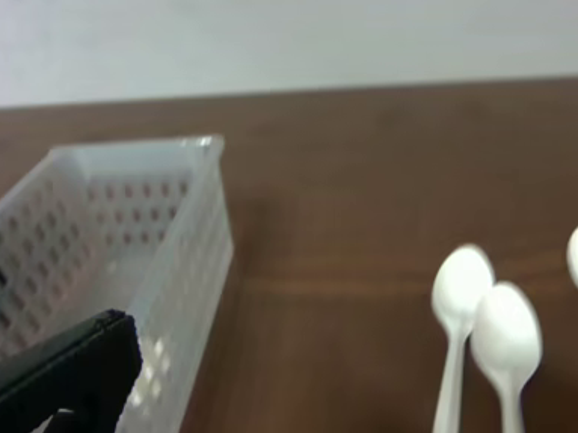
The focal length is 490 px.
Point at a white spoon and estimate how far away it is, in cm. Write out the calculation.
Location: (506, 337)
Edges: (479, 366), (536, 366)
Apparent span = 536 − 479 = 57 px
Actual span ≈ 3.1 cm
Depth = focal length × actual span / apparent span = 490 × 3.1 / 57 = 26.6 cm
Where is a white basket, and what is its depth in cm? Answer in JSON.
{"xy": [103, 237], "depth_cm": 35.9}
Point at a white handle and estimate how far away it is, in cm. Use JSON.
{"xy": [448, 400], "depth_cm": 25.8}
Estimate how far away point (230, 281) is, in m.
0.34
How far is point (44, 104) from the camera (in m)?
0.64
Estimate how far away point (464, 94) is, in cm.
57.8
